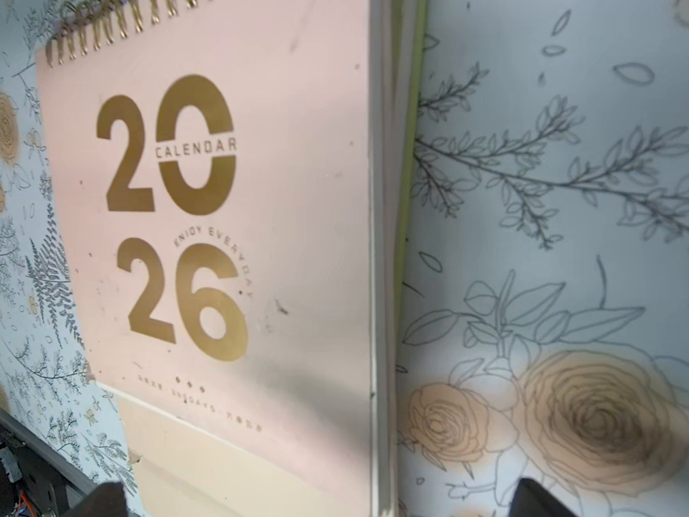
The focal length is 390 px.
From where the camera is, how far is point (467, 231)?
0.12m

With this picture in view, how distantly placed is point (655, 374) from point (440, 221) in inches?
2.51

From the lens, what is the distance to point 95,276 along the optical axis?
0.17 m

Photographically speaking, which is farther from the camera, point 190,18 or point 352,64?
point 190,18

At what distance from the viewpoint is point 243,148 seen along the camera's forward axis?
11.2cm

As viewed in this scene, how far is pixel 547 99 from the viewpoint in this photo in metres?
0.10

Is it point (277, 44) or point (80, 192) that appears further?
point (80, 192)

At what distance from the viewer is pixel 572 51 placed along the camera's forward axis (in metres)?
0.10

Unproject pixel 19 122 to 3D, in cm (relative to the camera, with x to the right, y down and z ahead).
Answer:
(-21.6, -8.4, 24.7)

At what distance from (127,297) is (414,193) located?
12.3cm

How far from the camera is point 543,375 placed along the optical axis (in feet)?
0.38

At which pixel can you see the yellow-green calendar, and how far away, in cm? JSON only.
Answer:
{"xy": [409, 108], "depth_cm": 11.9}

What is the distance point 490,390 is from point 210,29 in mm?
128

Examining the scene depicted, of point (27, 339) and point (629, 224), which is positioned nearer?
point (629, 224)

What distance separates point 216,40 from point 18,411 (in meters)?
0.41

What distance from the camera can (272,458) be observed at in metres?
0.13

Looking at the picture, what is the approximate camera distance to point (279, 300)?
11.5cm

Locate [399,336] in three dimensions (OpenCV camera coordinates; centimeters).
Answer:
(1.8, 2.5, 13.5)
